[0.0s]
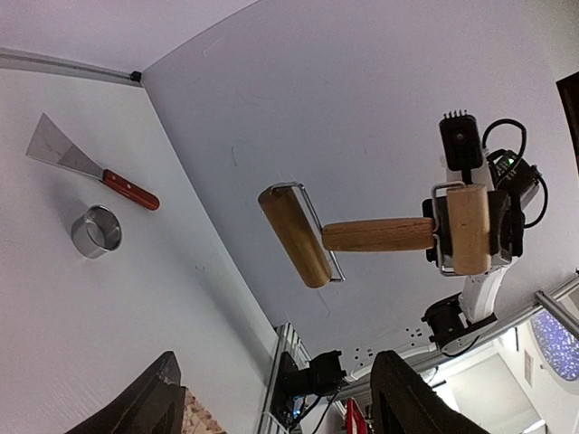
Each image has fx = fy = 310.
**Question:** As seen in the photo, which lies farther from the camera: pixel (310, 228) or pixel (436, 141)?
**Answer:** pixel (436, 141)

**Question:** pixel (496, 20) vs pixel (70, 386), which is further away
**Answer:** pixel (496, 20)

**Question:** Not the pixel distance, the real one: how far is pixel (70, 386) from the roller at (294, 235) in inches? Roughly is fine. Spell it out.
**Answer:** eleven inches

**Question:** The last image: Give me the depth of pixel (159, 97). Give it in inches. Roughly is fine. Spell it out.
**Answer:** twenty-six inches

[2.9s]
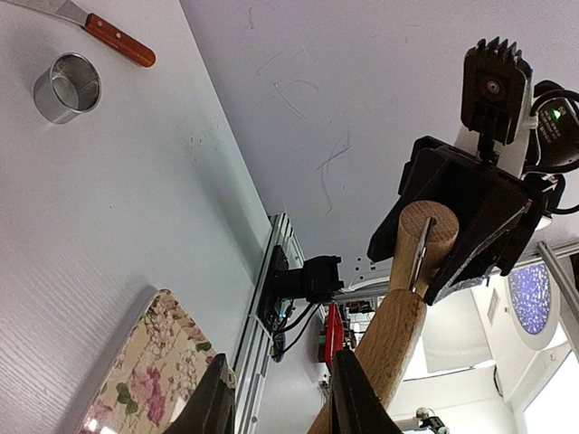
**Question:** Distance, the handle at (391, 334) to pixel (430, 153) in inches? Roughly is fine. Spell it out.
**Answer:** five inches

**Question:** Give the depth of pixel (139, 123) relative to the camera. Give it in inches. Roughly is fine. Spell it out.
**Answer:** fourteen inches

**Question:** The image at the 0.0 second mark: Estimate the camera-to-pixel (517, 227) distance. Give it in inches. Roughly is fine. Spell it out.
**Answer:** nine inches

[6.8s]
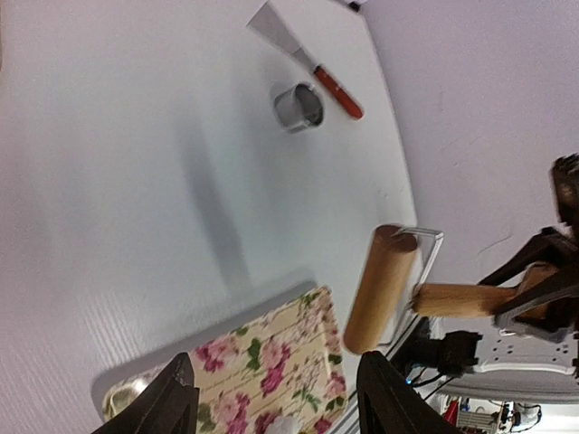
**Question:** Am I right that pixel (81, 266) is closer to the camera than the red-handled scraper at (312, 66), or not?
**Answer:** yes

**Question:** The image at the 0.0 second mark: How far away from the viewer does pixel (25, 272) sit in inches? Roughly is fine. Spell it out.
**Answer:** nine inches

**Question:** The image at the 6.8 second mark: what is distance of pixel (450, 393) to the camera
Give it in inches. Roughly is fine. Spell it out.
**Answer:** twenty-six inches

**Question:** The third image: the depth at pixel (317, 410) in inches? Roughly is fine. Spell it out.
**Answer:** fourteen inches

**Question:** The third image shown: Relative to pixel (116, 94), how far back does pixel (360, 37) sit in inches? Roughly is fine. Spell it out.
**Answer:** fourteen inches

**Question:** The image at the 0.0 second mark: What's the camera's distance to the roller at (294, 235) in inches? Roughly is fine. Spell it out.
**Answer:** ten inches

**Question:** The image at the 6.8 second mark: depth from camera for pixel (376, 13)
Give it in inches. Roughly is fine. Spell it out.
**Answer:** twenty-four inches

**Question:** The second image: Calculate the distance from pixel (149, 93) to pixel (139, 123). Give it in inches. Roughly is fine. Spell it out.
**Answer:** two inches

